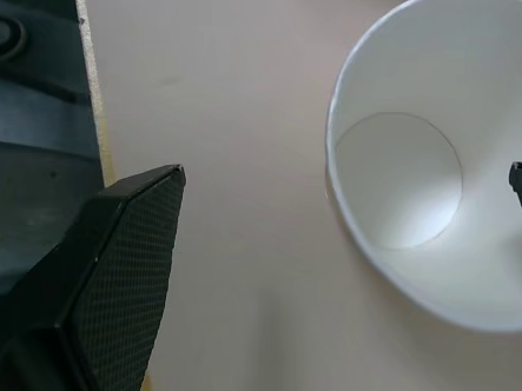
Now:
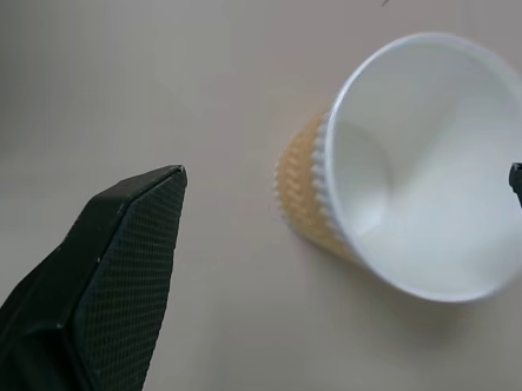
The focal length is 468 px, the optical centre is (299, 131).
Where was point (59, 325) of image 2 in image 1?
on the gripper
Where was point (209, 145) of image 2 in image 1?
out of view
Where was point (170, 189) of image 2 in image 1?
on the gripper
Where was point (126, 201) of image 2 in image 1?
on the gripper
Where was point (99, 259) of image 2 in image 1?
on the gripper
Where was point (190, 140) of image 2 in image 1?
out of view
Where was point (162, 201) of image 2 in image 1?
on the gripper
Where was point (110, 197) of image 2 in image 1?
on the gripper
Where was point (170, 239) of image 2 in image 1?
on the gripper
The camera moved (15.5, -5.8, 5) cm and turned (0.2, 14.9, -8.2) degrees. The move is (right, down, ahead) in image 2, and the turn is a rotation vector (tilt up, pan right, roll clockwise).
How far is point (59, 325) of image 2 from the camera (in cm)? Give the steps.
Same point in image 1: it moves with the camera, so can't triangulate
Estimated depth ≈ 5.5 cm
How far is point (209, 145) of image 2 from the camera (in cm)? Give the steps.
Same point in image 1: out of view, so can't triangulate
Estimated depth ≈ 19.9 cm
